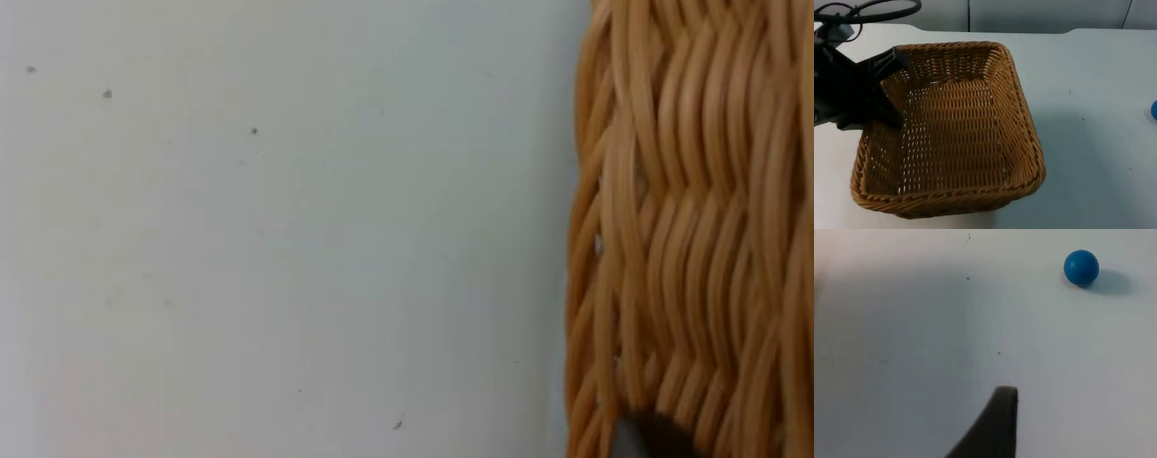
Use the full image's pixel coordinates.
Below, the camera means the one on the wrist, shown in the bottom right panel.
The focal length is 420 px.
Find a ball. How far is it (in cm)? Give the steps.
Position in the image: (1081, 267)
Edges: (1066, 258), (1096, 277)
Span in pixels = √((1096 − 1066)² + (277 − 258)²) = 36 px
Real span ≈ 4.1 cm
Depth = focal length × real span / span in pixels = 420 × 4.1 / 36 = 47.8 cm
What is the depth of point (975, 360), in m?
0.439
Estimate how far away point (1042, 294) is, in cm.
49.6
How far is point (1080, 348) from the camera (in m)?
0.449
